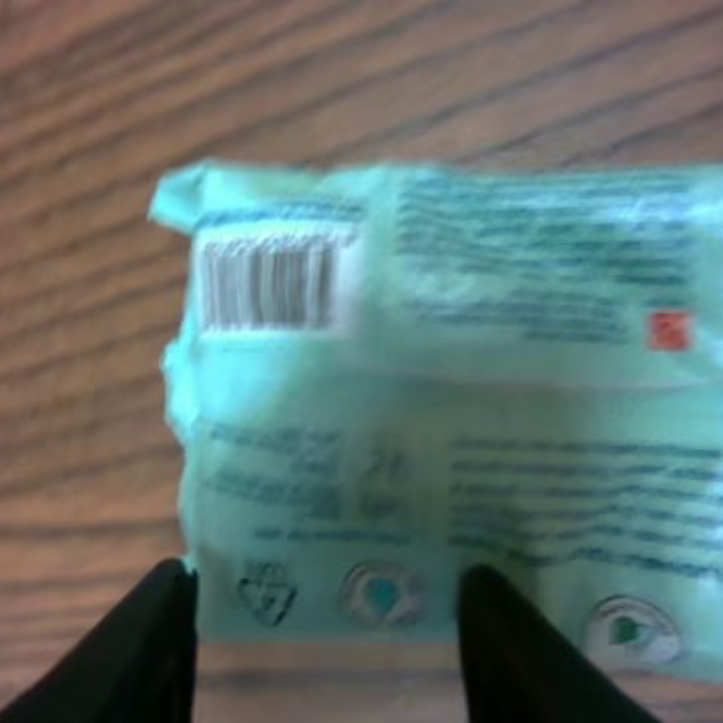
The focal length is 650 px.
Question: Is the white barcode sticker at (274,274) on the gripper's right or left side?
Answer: left

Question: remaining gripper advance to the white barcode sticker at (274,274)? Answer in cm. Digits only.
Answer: 2.7

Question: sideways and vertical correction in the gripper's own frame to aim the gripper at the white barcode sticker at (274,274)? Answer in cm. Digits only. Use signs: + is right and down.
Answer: [-1.1, -4.0]

